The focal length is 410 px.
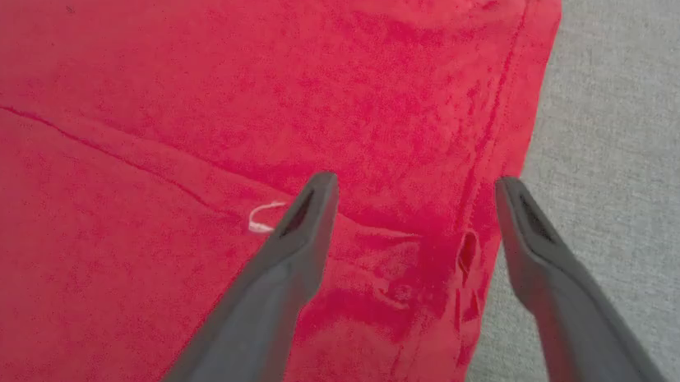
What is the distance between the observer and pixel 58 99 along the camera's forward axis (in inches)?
7.47

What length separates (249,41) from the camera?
18.7 cm

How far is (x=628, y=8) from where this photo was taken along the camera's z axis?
177mm

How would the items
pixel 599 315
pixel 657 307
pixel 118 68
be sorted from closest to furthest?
pixel 599 315 < pixel 657 307 < pixel 118 68

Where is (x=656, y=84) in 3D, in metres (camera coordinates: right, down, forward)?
(0.143, -0.048, 0.161)

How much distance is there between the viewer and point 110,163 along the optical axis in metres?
0.175

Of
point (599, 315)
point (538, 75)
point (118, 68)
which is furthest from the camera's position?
point (118, 68)

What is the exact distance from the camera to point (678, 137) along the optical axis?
0.500 ft

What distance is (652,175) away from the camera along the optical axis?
5.85 inches

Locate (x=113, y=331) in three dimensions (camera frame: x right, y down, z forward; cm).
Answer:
(-7.6, 4.7, 15.5)

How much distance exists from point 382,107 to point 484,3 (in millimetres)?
76

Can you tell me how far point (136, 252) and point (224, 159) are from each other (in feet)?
0.148

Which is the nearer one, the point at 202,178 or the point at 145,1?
the point at 202,178

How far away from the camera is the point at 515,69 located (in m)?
0.166

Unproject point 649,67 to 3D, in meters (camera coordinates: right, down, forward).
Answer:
(0.143, -0.056, 0.164)

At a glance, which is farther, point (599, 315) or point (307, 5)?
point (307, 5)

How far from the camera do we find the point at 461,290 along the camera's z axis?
0.139 meters

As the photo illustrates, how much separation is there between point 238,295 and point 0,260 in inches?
5.58

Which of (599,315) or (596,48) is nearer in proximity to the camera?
(599,315)

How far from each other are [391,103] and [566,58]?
0.085 m

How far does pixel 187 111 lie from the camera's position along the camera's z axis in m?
0.179

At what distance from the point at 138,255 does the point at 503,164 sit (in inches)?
5.51

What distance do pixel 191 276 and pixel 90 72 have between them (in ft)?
0.352
